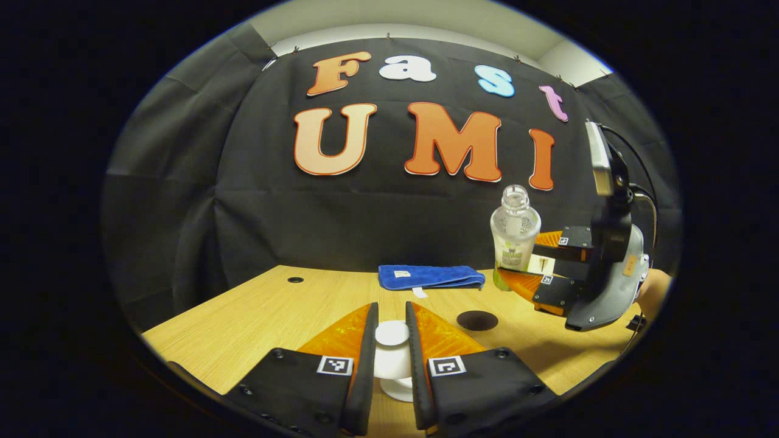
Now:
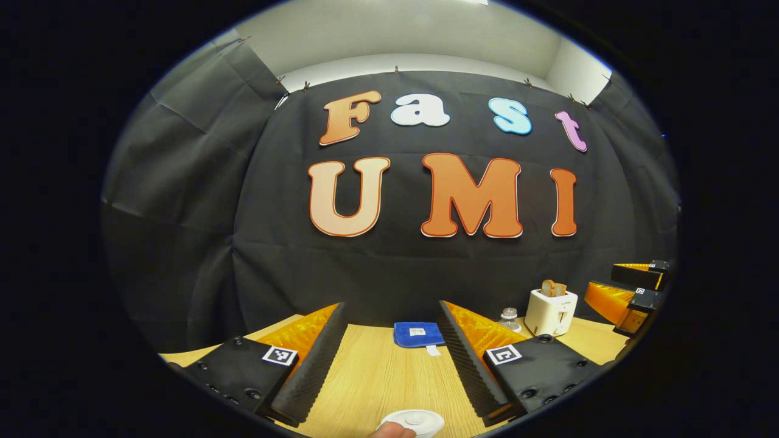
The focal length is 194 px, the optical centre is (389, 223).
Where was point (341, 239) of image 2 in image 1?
[325, 179]
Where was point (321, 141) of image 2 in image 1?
[309, 92]
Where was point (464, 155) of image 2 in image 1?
[447, 106]
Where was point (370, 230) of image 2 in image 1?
[354, 167]
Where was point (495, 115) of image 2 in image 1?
[480, 78]
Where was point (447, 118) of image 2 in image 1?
[433, 76]
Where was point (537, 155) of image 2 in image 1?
[518, 116]
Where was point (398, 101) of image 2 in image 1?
[387, 60]
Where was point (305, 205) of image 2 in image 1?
[290, 149]
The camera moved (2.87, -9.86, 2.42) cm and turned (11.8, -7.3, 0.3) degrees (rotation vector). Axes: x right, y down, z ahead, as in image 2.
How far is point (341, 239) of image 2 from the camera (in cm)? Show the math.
Same point in image 1: (325, 179)
Lens distortion: too large to triangulate
Depth by eye ≈ 66.2 cm
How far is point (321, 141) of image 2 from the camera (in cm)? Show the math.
Same point in image 1: (309, 92)
Lens distortion: too large to triangulate
Depth by eye ≈ 71.7 cm
